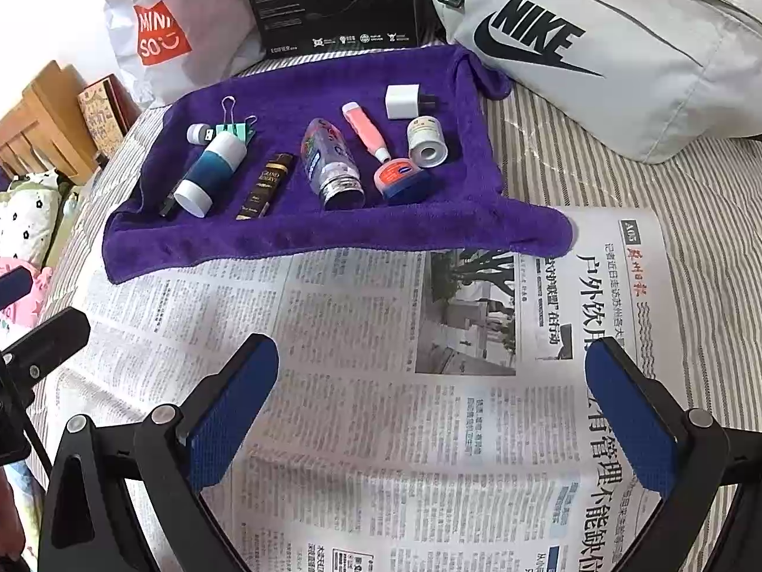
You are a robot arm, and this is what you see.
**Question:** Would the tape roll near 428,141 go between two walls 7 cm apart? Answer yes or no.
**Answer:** yes

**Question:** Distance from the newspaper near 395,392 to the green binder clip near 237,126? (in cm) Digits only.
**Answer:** 28.0

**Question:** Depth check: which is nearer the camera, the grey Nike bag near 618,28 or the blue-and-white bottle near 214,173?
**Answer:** grey Nike bag

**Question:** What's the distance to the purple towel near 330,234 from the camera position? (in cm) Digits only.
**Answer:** 23.1

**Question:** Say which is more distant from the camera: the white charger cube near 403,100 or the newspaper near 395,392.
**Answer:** white charger cube

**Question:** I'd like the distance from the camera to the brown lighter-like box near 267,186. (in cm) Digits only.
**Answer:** 27.0

